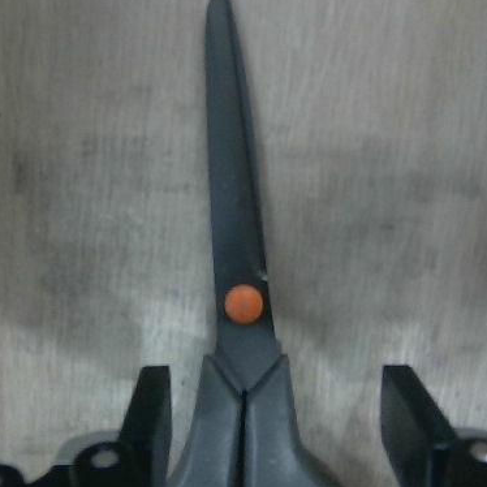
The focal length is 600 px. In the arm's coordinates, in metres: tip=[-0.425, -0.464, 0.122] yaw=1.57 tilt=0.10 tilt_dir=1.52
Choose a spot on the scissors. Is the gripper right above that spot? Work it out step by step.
Scissors: at (246, 472)
Spot straight below the gripper: (275, 439)
Gap right in the picture ~ -0.009 m
Gap up in the picture ~ -0.004 m
Picture right, in the arm's axes = (cos(yaw), sin(yaw)) = (cos(1.57), sin(1.57)) = (0.001, 1.000)
Picture up, in the arm's axes = (-sin(yaw), cos(yaw)) = (-1.000, 0.001)
Move = gap right * picture right + gap up * picture up = -0.009 * (0.001, 1.000) + (-0.004) * (-1.000, 0.001) = (0.004, -0.009) m
New position = tip + move = (-0.425, -0.464) + (0.004, -0.009) = (-0.421, -0.473) m
Length of the move = sqrt(0.004**2 + (-0.009)**2) = 0.010 m
Lined up (within 0.02 m)? 0.010 < 0.02, so yes
